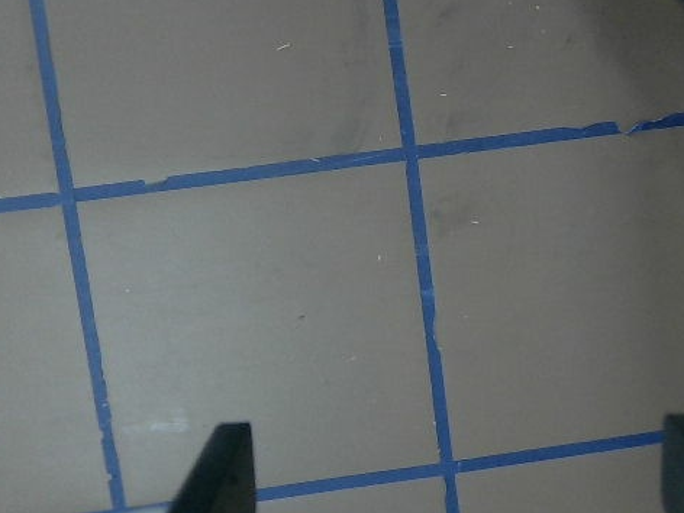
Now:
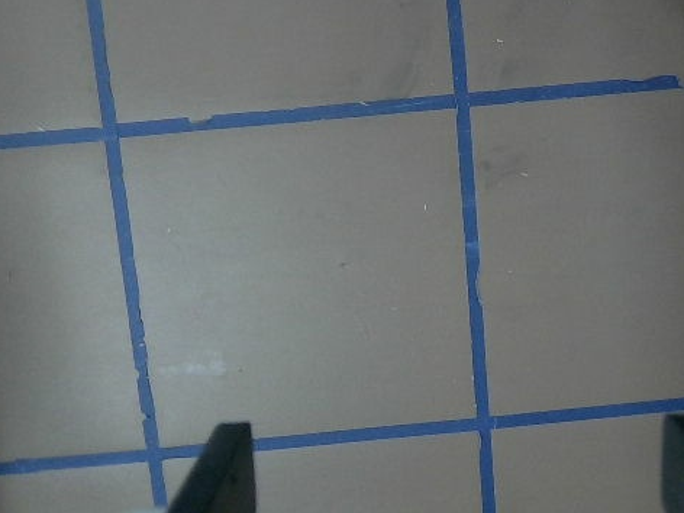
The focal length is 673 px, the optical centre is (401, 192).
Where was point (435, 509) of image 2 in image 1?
out of view
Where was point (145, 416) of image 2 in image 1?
[111, 476]
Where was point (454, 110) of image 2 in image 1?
[403, 163]
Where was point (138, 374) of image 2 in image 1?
[102, 434]
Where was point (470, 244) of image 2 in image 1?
[425, 291]
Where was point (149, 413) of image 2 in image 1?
[115, 473]
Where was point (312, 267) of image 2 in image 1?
[271, 321]
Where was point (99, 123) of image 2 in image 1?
[55, 189]
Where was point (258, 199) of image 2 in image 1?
[215, 256]
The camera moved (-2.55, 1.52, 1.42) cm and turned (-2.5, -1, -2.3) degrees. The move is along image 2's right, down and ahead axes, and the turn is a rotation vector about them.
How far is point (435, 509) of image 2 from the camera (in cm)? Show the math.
Same point in image 1: out of view, so can't triangulate
Depth by eye ≈ 50.8 cm
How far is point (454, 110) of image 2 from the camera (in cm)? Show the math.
Same point in image 1: (403, 163)
Lens distortion: small
Without the rotation = (403, 163) rotated by (2.5, 1, 2.3) degrees = (417, 134)
Shift in x = 417 − 454 = -37 px
Pixels from centre = 417 − 401 = 16 px
Depth = (focal length × move right − pixels from centre × move ahead) ÷ shift = (673 × (-2.55) − 16 × 1.42) ÷ (-37) = (-1716.15 − 22.72) ÷ (-37) = -1738.87 ÷ (-37) = 47.0 cm
